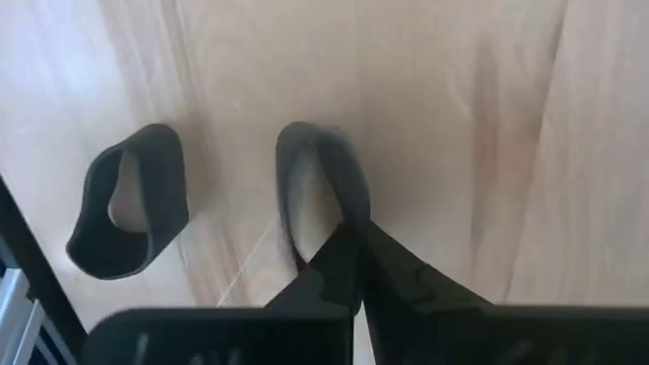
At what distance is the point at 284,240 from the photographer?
0.112 m

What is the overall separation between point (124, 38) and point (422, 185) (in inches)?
3.64

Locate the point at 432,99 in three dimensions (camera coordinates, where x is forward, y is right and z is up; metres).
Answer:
(0.083, 0.028, 0.021)

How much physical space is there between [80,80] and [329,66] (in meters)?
0.075

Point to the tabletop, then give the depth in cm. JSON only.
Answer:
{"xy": [457, 121], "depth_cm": 8.4}

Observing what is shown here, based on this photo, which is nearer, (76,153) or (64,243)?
(76,153)

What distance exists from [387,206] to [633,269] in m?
0.073

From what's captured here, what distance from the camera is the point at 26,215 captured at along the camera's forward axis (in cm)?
12.9

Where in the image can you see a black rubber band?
(323, 166)

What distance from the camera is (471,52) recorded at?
0.252 feet

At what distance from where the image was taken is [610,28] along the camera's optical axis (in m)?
0.070

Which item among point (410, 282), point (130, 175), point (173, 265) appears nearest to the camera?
point (410, 282)

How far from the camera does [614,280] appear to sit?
0.097m

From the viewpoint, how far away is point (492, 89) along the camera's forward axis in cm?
8.0

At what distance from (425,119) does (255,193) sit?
2.20 inches

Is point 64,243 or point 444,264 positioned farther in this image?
point 64,243

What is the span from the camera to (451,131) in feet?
0.281

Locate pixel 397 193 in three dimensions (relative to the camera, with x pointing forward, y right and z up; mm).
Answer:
(97, 22, -3)

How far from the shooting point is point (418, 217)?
0.325 feet
